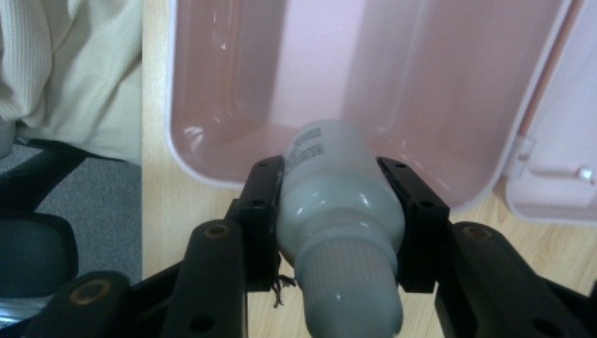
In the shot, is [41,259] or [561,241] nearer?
[41,259]

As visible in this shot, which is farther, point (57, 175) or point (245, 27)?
point (57, 175)

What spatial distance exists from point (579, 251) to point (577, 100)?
166 millimetres

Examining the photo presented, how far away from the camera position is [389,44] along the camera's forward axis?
9.53 inches

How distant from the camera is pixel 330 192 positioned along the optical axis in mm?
74

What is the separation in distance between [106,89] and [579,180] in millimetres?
455

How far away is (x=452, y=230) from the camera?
0.237 ft

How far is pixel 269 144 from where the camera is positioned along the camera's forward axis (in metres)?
0.26

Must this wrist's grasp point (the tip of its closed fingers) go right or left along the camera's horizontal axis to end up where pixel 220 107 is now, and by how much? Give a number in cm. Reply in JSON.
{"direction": "left", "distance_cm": 7.2}

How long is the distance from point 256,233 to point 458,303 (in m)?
0.05

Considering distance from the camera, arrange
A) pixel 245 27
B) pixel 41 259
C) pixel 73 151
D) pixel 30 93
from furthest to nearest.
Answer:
1. pixel 73 151
2. pixel 41 259
3. pixel 30 93
4. pixel 245 27

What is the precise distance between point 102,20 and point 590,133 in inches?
17.62

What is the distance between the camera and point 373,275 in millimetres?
60

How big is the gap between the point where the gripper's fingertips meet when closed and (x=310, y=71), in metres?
0.16

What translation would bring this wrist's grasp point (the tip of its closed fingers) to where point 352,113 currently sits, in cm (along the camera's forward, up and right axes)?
(14.8, 5.4, 3.8)

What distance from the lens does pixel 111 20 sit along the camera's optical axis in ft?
0.88

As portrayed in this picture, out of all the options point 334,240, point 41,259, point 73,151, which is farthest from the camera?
point 73,151

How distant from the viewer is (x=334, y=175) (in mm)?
76

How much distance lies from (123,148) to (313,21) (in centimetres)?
22.9

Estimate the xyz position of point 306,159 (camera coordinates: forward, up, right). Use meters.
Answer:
(0.087, 0.002, 0.002)

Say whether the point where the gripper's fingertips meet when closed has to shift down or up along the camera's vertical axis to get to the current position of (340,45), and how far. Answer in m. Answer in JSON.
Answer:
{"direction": "up", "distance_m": 0.104}

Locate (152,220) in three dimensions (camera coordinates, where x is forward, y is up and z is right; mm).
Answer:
(290, -49, -138)

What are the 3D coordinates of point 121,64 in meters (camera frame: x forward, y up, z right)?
(0.278, 0.096, -0.161)

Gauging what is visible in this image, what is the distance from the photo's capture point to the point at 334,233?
67mm

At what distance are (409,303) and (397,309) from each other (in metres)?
0.32

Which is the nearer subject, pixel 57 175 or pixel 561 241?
pixel 561 241

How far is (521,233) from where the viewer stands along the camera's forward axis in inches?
12.25
